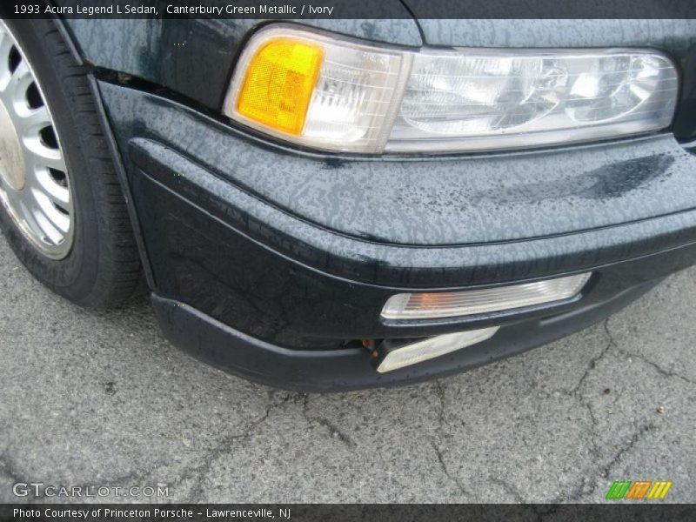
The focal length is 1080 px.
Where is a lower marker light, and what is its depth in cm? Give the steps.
Location: (483, 298)
Edges: (382, 311), (585, 283)
Size in pixels = sqrt((585 - 382)^2 + (311 - 283)^2) = 205 px
True size: about 28.6 cm
Depth = focal length * true size / size in pixels = 1080 * 28.6 / 205 = 150.7 cm
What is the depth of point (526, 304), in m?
1.553
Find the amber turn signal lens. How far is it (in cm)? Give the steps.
Location: (281, 83)
Edges: (264, 123), (300, 40)
Size in pixels = sqrt((300 - 264)^2 + (123 - 40)^2) = 90 px
True size: about 11.6 cm
Depth = focal length * true size / size in pixels = 1080 * 11.6 / 90 = 139.2 cm
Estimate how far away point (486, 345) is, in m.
1.674
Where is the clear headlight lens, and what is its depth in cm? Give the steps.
Location: (444, 94)
Edges: (231, 90), (673, 97)
Size in pixels = sqrt((673 - 231)^2 + (97 - 90)^2) = 442 px
True size: about 58.5 cm
Depth = focal length * true size / size in pixels = 1080 * 58.5 / 442 = 142.9 cm
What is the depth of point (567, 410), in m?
1.829
